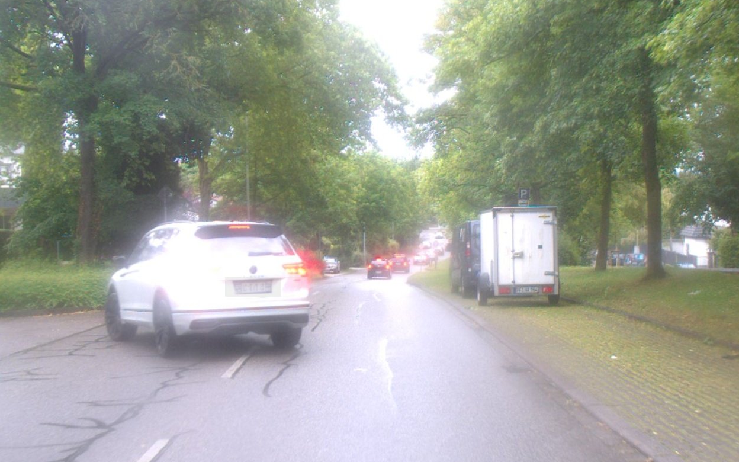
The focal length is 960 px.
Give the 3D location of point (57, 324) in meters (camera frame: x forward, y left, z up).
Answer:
(18.53, 5.96, -1.70)

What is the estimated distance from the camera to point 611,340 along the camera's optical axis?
42.9ft

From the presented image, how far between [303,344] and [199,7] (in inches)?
628

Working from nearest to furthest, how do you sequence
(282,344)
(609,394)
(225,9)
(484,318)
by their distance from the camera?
(609,394) < (282,344) < (484,318) < (225,9)

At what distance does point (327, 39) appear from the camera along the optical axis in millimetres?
32238

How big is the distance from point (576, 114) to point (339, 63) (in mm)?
17508

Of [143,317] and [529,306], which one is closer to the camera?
[143,317]

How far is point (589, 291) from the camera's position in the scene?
22107mm

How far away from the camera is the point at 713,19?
910cm

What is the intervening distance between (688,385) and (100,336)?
963 centimetres

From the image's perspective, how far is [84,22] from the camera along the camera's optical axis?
26.6 metres

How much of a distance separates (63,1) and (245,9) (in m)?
4.50

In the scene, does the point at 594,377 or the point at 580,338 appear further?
the point at 580,338

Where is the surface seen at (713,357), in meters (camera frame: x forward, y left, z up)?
(11.10, -4.04, -1.42)

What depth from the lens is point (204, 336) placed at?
11.8 m

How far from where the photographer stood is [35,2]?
27664 millimetres

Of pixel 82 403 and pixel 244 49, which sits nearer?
pixel 82 403

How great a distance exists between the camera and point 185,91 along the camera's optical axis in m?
27.1

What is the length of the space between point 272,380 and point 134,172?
73.3 ft

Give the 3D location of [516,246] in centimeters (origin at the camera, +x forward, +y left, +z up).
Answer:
(2030, -313, -32)

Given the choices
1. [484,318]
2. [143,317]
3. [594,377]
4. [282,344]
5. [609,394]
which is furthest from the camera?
[484,318]

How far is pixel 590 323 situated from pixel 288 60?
1710 cm

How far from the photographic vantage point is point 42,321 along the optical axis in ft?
64.8
